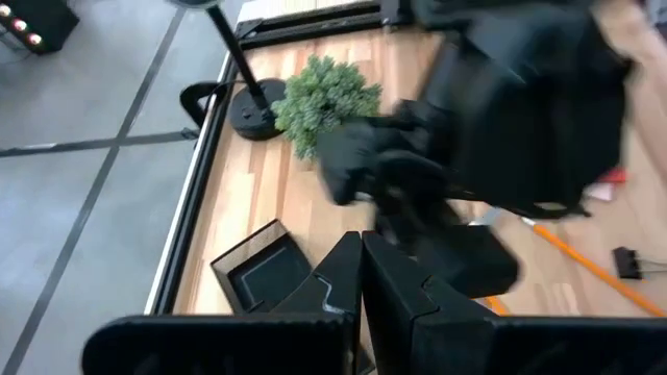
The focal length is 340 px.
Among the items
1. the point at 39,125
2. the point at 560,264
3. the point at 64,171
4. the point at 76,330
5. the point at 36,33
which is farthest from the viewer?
the point at 36,33

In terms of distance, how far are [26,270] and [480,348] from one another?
2214 mm

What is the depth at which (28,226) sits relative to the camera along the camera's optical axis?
1.761 metres

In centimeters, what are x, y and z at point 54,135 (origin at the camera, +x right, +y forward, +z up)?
(-178.9, 212.6, 34.8)

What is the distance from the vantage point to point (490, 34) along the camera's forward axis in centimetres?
15.3

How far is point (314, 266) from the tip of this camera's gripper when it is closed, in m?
0.348

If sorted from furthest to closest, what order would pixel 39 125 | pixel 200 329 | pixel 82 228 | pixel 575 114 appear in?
pixel 39 125
pixel 82 228
pixel 575 114
pixel 200 329

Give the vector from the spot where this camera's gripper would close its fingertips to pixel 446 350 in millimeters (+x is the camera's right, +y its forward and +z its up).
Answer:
(5, -63, -3)

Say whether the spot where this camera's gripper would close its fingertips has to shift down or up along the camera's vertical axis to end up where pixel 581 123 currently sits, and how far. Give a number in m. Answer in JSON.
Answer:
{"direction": "up", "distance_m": 0.046}

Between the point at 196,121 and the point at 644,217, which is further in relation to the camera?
the point at 196,121

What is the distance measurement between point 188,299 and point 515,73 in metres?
0.465

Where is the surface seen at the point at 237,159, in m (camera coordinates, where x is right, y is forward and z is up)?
(-0.166, 0.570, 0.052)

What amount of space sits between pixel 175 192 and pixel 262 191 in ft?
4.383

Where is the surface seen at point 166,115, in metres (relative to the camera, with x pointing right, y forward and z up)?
(-1.011, 2.002, 0.451)

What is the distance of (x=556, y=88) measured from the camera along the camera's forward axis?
0.444 ft

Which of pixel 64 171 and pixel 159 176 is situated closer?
pixel 159 176

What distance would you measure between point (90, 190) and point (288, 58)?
5.551ft

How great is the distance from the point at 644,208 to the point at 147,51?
2.848m

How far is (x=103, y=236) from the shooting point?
1624 millimetres

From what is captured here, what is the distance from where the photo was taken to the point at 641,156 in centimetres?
42.7

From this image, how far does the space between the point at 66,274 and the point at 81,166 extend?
0.681 meters

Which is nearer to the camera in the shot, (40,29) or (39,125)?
(39,125)

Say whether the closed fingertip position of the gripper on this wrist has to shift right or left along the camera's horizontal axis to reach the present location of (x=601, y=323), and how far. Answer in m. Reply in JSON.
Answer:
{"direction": "right", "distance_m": 0.018}

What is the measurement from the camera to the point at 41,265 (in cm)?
161.2

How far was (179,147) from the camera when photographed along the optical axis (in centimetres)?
183.4

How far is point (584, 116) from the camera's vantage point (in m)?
0.135

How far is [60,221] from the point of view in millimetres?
1735
